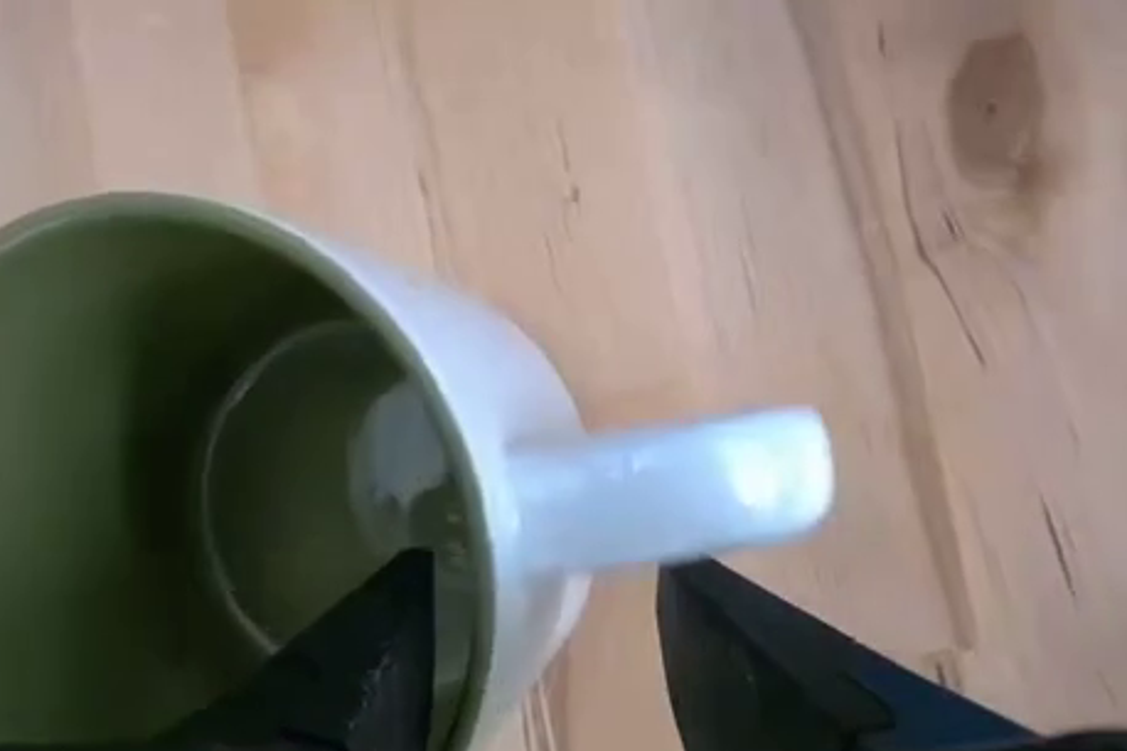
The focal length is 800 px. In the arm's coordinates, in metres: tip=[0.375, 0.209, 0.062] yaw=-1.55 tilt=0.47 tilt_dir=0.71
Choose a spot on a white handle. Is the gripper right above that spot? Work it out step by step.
White handle: pixel (673, 481)
Where the gripper would land: (552, 580)
Error right in the image ≈ 0.016 m
Error up in the image ≈ 0.015 m
Image right, in the arm's axes = (cos(yaw), sin(yaw)) = (cos(-1.55), sin(-1.55)) = (0.021, -1.000)
Image up, in the arm's axes = (-sin(yaw), cos(yaw)) = (1.000, 0.021)
Move = error right × image right + error up × image up = 0.016 × (0.021, -1.000) + 0.015 × (1.000, 0.021) = (0.015, -0.016) m
Goal = tip + move = (0.375, 0.209) + (0.015, -0.016) = (0.390, 0.193) m
Length of the move = √(0.015² + (-0.016)²) = 0.022 m
Lined up (within 0.02 m)? 0.022 ≥ 0.02, so no
